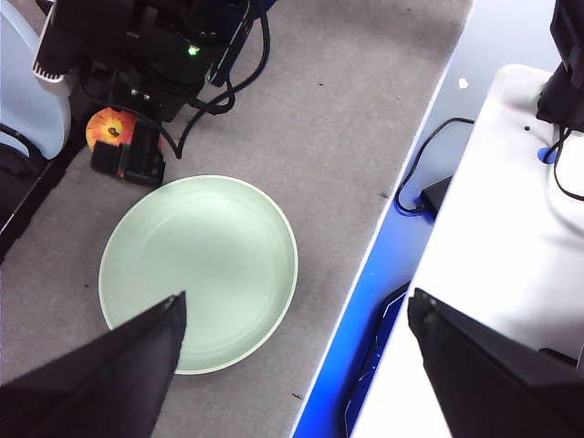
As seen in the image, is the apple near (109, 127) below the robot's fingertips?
no
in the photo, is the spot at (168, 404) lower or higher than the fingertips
lower
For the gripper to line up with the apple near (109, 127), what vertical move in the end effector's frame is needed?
up: 10 mm
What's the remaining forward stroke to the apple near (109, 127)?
323 mm
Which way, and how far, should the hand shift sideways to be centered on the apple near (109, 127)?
left: 195 mm
